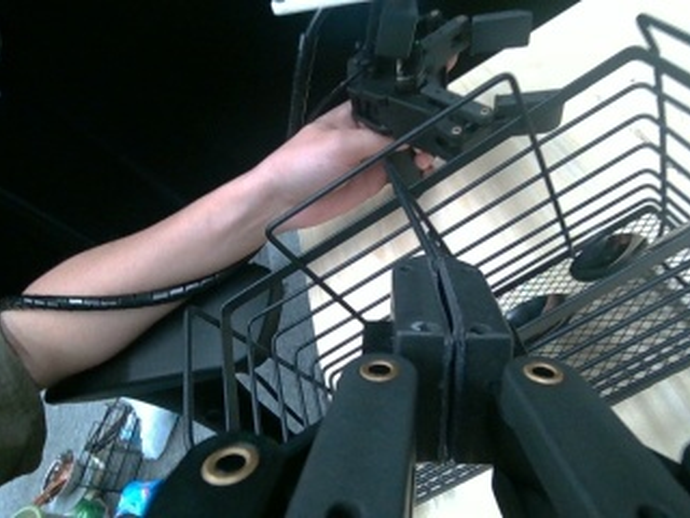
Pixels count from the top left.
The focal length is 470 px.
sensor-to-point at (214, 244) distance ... 0.34 m
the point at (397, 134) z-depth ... 0.28 m
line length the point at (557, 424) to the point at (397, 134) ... 0.25 m
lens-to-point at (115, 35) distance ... 0.97 m
